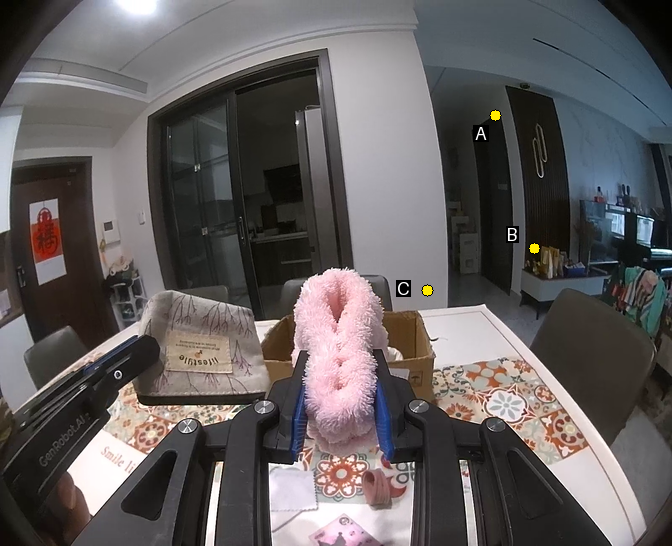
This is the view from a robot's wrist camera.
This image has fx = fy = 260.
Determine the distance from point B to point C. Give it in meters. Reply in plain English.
Measured in 3D, the distance from point B to point C is 1.52 m.
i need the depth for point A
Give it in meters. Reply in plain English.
The distance between the lens and point A is 2.00 m.
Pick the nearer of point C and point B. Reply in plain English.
Between point C and point B, the one closer to the camera is point C.
